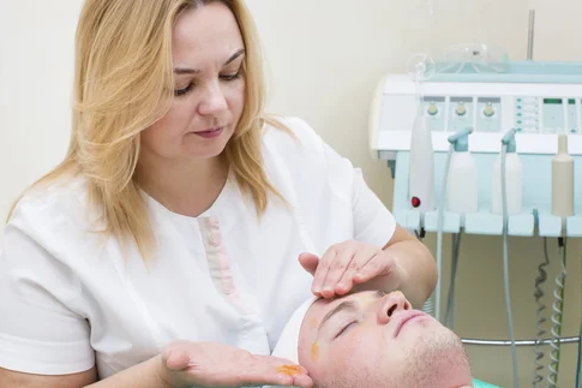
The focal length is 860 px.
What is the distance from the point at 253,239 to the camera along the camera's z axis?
1591 mm

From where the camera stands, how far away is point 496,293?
2721 millimetres

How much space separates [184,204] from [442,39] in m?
1.34

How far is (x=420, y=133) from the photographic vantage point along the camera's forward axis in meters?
2.02

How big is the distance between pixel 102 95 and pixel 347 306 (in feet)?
1.74

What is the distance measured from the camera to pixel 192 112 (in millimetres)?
1390

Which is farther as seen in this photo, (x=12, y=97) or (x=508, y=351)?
(x=508, y=351)

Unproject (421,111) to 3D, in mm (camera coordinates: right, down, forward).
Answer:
(341, -216, 2250)

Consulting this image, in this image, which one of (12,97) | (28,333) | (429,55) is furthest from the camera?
(429,55)

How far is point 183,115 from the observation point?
4.55 feet

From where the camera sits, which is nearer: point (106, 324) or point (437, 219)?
point (106, 324)

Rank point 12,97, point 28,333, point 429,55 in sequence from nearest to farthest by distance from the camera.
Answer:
point 28,333 → point 12,97 → point 429,55

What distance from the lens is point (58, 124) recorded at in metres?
2.14

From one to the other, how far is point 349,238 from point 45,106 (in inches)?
34.2

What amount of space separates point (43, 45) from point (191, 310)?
91cm

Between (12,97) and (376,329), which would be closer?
(376,329)

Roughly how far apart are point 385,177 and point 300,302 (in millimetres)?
1123

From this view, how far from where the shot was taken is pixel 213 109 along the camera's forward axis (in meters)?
1.38

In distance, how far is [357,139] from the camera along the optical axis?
8.70 feet

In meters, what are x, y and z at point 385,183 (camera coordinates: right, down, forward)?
(0.29, -0.03, 2.67)

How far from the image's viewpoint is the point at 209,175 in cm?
161

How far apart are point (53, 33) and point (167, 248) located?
33.4 inches

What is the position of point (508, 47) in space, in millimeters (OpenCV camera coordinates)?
(668, -450, 2663)
